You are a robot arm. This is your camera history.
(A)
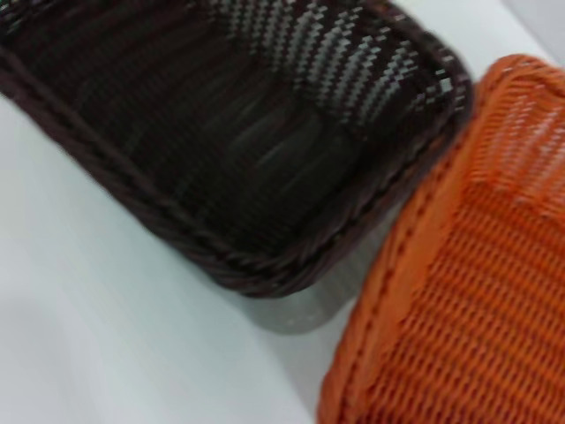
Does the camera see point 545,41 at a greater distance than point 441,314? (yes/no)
Yes

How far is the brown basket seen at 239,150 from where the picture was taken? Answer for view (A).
Roughly 14.1 inches

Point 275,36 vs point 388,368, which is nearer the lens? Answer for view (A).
Point 388,368

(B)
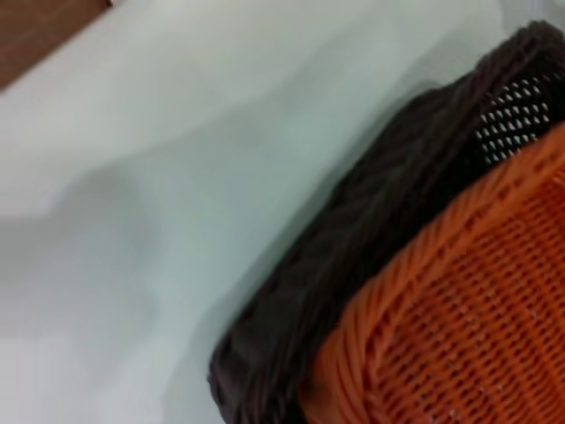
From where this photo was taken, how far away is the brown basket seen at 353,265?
Roughly 10.1 inches

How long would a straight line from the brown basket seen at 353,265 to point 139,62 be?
Roughly 5.5 inches

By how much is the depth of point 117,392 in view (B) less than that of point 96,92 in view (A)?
3.4 inches

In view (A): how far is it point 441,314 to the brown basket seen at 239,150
Roughly 6.5 inches

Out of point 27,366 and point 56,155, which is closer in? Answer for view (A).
Point 27,366

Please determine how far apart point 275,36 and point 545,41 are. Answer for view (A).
Roughly 10.9 inches

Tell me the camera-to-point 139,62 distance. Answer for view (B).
Roughly 10.0 inches

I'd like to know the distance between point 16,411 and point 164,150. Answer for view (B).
Roughly 5.3 inches

